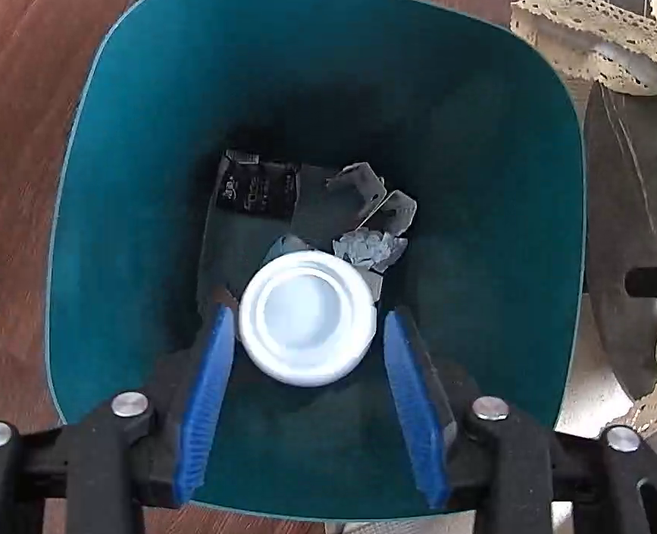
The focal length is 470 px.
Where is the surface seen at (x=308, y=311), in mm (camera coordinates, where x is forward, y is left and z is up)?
(132, 6, -13)

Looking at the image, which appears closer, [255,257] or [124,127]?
[124,127]

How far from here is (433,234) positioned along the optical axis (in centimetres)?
36.7

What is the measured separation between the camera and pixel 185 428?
0.078m

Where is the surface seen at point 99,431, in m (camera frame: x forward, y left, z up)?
(0.071, 0.039, -0.030)

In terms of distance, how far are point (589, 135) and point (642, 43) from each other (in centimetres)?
10.3

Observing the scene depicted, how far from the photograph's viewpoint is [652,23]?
0.935ft

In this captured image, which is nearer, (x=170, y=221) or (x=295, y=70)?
(x=295, y=70)

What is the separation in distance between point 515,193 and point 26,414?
51.7 cm

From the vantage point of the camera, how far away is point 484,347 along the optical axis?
0.268 m

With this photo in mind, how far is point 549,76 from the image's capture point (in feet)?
0.613

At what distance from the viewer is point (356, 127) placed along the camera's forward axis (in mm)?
335

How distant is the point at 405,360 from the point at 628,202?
1.226 feet

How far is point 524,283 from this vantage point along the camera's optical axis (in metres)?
0.233

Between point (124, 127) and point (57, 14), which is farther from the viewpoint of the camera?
point (57, 14)

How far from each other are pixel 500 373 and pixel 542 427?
0.586ft

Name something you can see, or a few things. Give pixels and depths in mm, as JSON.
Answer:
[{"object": "teal bin", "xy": [126, 120], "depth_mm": 201}, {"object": "white lid", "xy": [306, 317], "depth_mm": 132}]

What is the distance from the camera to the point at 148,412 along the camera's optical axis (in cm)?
7.7
